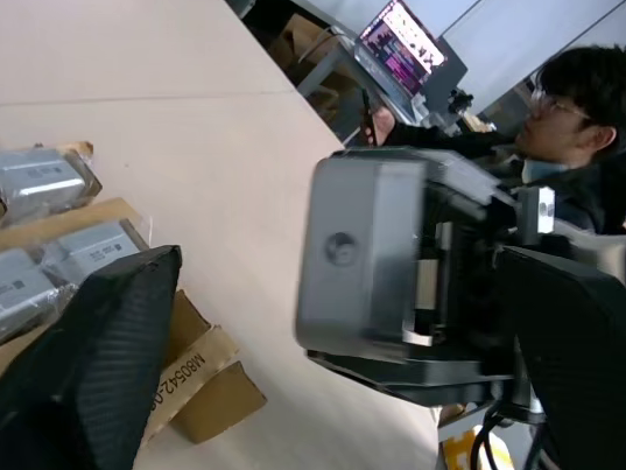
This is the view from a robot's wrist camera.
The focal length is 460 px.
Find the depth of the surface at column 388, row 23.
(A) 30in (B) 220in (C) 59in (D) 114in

C

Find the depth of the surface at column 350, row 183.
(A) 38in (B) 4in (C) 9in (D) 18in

B

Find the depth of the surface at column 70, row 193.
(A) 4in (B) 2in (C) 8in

C

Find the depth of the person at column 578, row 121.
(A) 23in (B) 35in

B

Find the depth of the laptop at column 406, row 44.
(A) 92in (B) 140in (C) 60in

C

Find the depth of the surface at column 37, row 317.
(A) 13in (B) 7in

B

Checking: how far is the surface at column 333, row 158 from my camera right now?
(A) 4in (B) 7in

A

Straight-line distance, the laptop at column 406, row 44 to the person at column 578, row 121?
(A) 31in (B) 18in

A

